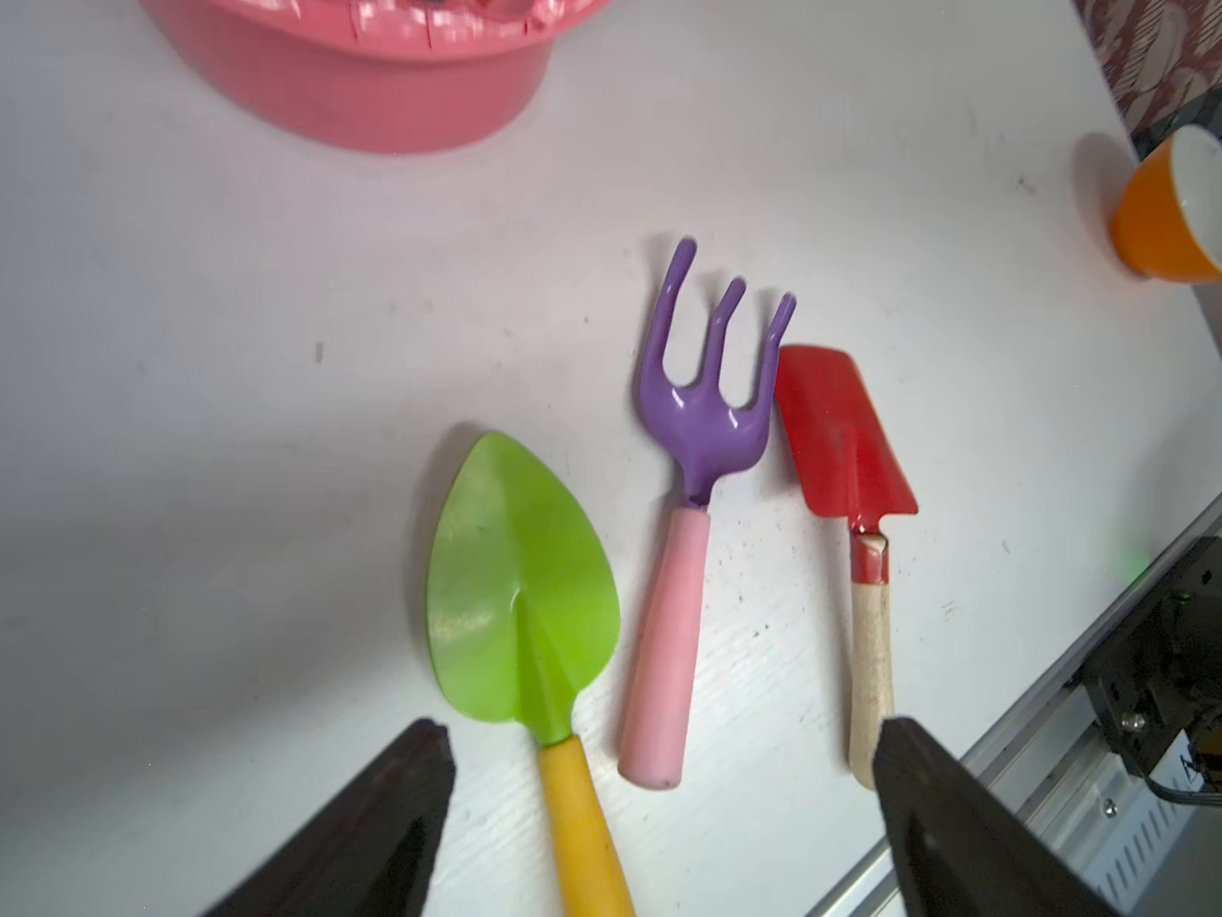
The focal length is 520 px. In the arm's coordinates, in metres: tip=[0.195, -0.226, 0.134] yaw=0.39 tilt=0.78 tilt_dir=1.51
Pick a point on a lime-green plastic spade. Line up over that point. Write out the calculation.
Lime-green plastic spade: pixel (519, 584)
Going straight down, the gripper lands at: (545, 651)
Gap right in the picture ≈ -0.011 m
Gap up in the picture ≈ 0.024 m
Picture right, in the arm's axes = (cos(yaw), sin(yaw)) = (cos(0.39), sin(0.39)) = (0.925, 0.380)
Picture up, in the arm's axes = (-sin(yaw), cos(yaw)) = (-0.380, 0.925)
Move = gap right · picture right + gap up · picture up = -0.011 · (0.925, 0.380) + 0.024 · (-0.380, 0.925) = (-0.019, 0.018) m
New position = tip + move = (0.195, -0.226) + (-0.019, 0.018) = (0.176, -0.208) m
Distance to move = √((-0.019)² + 0.018²) = 0.026 m
Lined up already (within 0.02 m)? 0.026 ≥ 0.02, so no
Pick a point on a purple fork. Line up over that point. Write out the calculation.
Purple fork: pixel (712, 437)
Going straight down, the gripper lands at: (545, 651)
Gap right in the picture ≈ 0.074 m
Gap up in the picture ≈ 0.086 m
Picture right, in the arm's axes = (cos(yaw), sin(yaw)) = (cos(0.39), sin(0.39)) = (0.925, 0.380)
Picture up, in the arm's axes = (-sin(yaw), cos(yaw)) = (-0.380, 0.925)
Move = gap right · picture right + gap up · picture up = 0.074 · (0.925, 0.380) + 0.086 · (-0.380, 0.925) = (0.036, 0.108) m
New position = tip + move = (0.195, -0.226) + (0.036, 0.108) = (0.231, -0.118) m
Distance to move = √(0.036² + 0.108²) = 0.114 m
Lined up already (within 0.02 m)? 0.114 ≥ 0.02, so no
